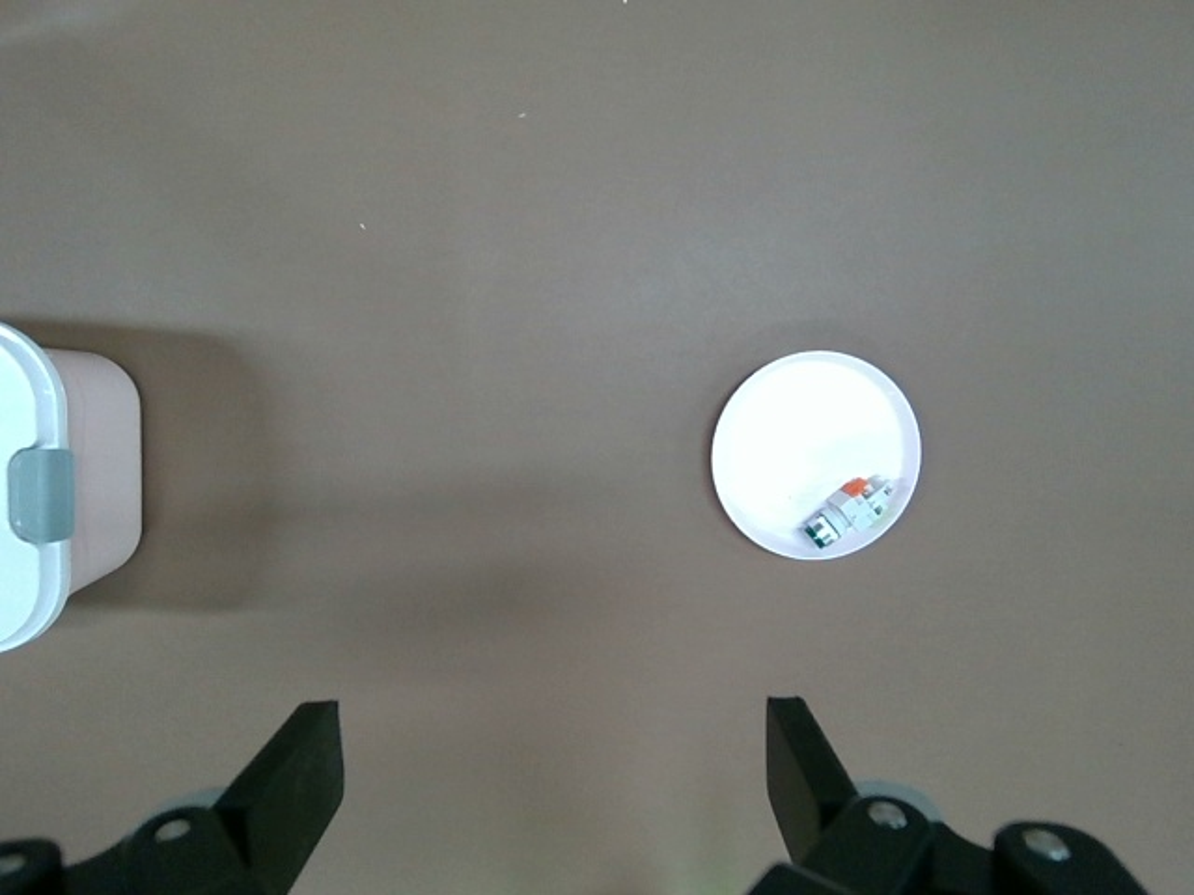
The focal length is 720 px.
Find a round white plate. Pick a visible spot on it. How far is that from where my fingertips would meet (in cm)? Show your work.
Where the fingertips would meet: at (553, 713), depth ≈ 16.4 cm
Round white plate: at (818, 420), depth ≈ 64.1 cm
Forward = object depth - fingertip depth = 64.1 - 16.4 = 47.7 cm
Right of the fingertips ≈ 20.3 cm
Down from the fingertips ≈ -8.6 cm
Distance = √(forward² + right² + down²) = √(47.7² + 20.3² + (-8.6)²) = 52.5 cm
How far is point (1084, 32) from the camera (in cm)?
61.1
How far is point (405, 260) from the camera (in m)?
0.631
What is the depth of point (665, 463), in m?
0.651
